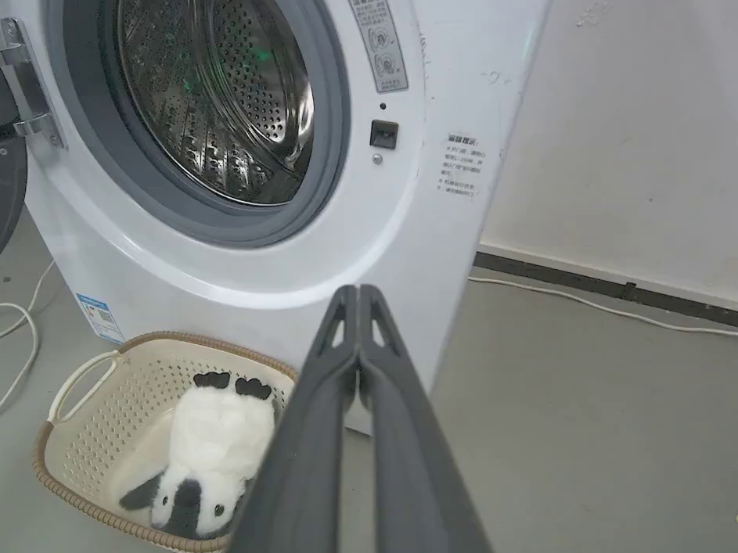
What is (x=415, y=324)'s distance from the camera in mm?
416

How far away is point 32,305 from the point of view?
78.1cm

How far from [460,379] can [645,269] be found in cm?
50.0

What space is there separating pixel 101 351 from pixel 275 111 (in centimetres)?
57.4

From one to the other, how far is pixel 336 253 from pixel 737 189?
31.42 inches

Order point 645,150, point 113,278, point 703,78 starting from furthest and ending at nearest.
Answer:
point 645,150, point 703,78, point 113,278

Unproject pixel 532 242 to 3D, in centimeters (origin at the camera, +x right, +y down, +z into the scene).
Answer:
(38.0, -7.9, 91.6)

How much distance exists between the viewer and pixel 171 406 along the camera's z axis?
0.616 m

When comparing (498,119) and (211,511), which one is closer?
(498,119)

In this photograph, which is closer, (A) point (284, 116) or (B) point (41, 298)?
(A) point (284, 116)

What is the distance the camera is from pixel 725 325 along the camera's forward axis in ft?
2.836

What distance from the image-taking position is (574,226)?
0.861m

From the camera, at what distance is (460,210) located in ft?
1.061

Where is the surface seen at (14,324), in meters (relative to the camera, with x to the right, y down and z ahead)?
(-0.733, 0.099, 0.737)

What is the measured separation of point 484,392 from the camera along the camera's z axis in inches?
27.95

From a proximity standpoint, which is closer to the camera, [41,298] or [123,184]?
[123,184]

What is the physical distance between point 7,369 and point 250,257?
1.939 feet

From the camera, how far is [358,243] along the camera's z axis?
1.303 feet

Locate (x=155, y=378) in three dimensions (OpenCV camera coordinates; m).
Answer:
(-0.336, 0.160, 0.585)

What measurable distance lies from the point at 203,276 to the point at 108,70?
274mm

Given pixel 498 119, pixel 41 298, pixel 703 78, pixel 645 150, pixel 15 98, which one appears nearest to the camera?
pixel 498 119

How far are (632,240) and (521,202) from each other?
9.54 inches

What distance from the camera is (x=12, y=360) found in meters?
0.671
